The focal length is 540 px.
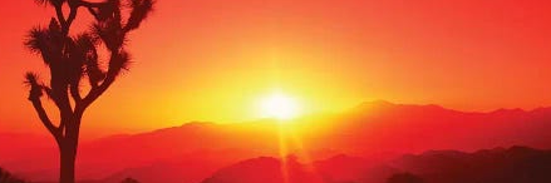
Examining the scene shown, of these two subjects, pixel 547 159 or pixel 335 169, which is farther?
pixel 335 169

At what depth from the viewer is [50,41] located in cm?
2074

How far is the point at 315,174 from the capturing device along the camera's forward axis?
45.1 m

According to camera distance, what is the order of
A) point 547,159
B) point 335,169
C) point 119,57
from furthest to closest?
point 335,169
point 547,159
point 119,57

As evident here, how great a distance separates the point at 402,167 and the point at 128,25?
182ft

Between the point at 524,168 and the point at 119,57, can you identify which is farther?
the point at 524,168

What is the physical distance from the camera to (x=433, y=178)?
54.2 metres

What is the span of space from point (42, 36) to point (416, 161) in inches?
2393

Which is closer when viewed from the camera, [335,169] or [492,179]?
[492,179]

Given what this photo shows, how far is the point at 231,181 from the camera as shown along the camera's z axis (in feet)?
135

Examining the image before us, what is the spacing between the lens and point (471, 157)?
63.2 m

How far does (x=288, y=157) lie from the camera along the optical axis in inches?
1937

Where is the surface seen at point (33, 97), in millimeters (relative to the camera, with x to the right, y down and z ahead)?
(-9770, 229, 21534)

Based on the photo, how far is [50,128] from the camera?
21.8m

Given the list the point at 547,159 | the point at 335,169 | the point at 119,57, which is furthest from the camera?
the point at 335,169

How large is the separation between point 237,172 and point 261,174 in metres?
1.99

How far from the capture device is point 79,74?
21.0 meters

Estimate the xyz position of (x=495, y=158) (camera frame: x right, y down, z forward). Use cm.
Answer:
(2196, 673, 5582)

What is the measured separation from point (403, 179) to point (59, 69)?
92.7 ft

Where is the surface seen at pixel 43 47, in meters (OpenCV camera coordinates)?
(-8.98, -1.72, 20.64)

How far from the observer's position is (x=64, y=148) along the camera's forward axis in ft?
71.8

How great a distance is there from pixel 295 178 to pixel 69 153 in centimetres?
2376

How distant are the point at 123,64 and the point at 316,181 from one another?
24388 mm
